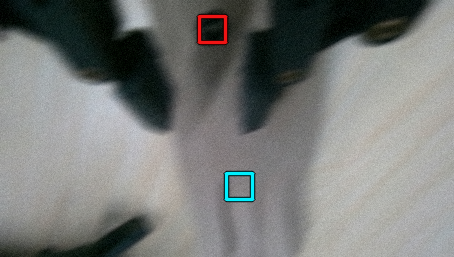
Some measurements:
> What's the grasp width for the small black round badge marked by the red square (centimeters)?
That'd be about 1.5 centimeters.
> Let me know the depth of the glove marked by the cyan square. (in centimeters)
I'd estimate 18.0 centimeters.
